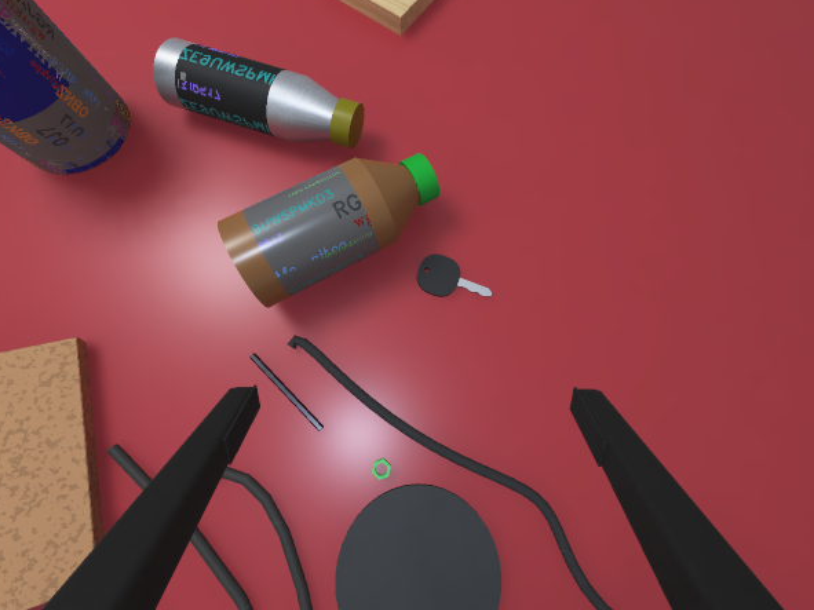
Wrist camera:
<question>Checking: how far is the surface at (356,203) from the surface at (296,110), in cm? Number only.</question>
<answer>8.7</answer>
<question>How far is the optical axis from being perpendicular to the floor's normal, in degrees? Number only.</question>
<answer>77</answer>
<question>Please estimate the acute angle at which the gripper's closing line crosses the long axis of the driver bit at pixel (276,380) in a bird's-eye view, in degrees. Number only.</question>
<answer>43</answer>
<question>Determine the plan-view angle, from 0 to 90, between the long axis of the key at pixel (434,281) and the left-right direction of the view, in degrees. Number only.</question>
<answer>21</answer>
